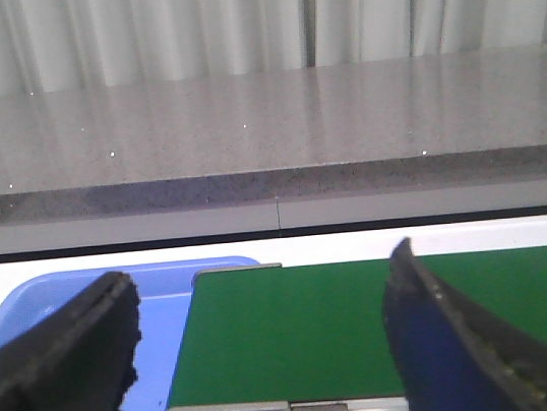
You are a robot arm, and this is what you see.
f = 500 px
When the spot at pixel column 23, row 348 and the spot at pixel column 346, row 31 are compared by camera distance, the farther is the spot at pixel column 346, row 31.
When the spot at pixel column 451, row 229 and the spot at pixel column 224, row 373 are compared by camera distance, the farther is the spot at pixel column 451, row 229.
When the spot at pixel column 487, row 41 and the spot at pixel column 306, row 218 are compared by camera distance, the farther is the spot at pixel column 487, row 41.
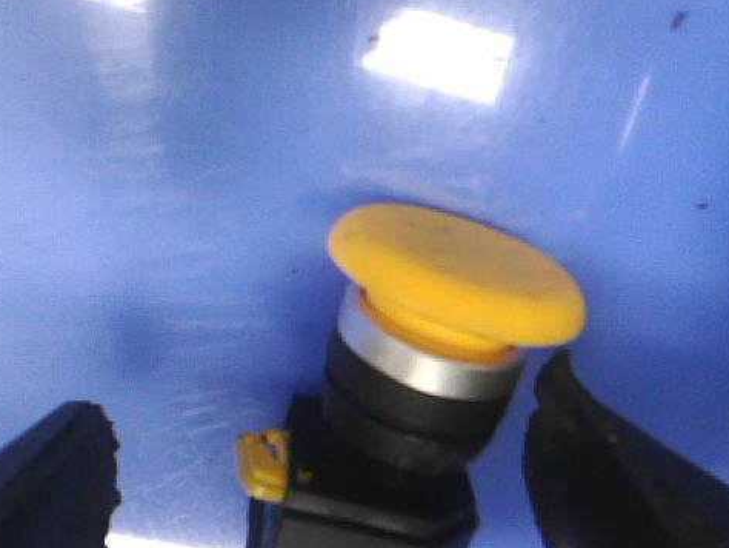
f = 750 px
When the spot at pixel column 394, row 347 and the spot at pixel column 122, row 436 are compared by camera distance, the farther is the spot at pixel column 122, row 436.
